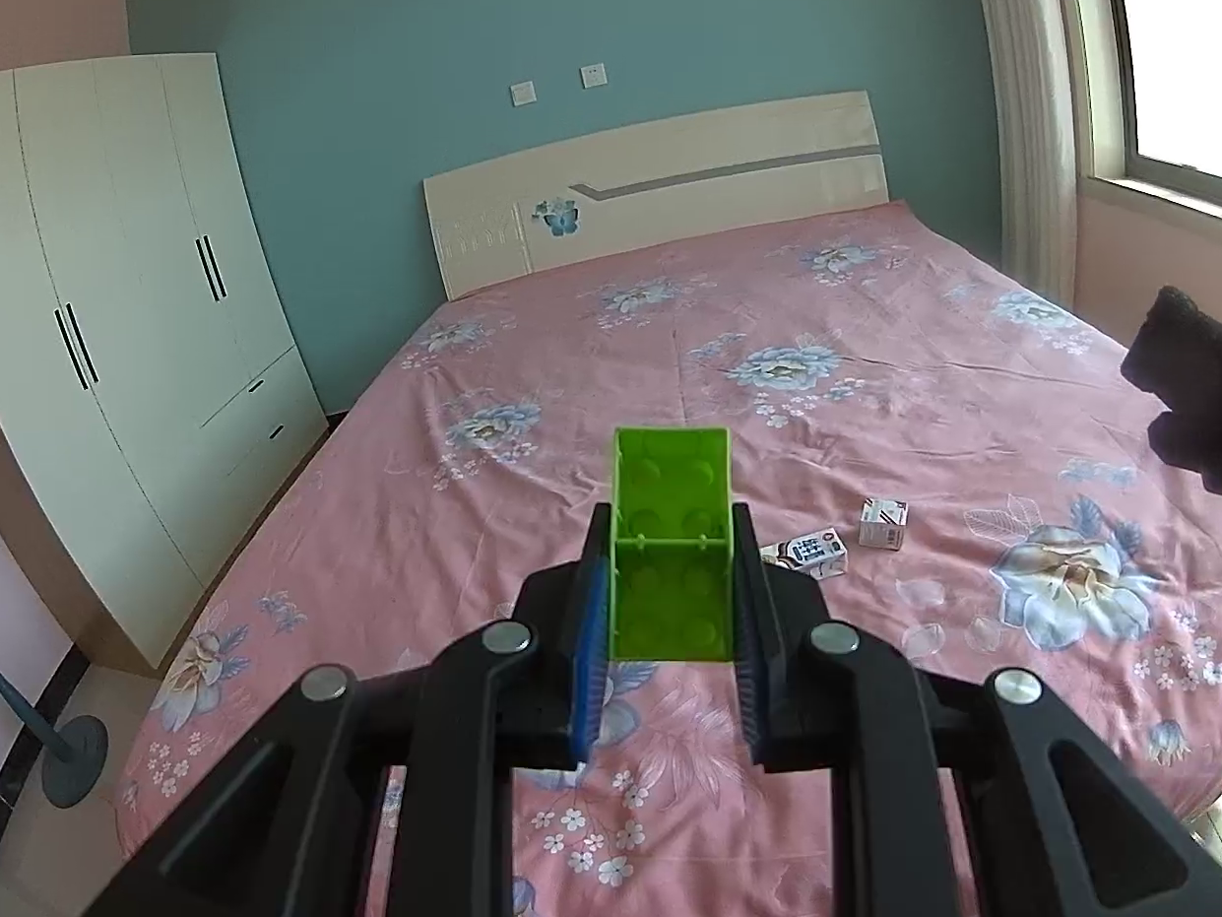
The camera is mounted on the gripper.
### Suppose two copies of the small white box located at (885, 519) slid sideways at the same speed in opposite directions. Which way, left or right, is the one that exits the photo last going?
left

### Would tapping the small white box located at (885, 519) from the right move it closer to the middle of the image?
yes

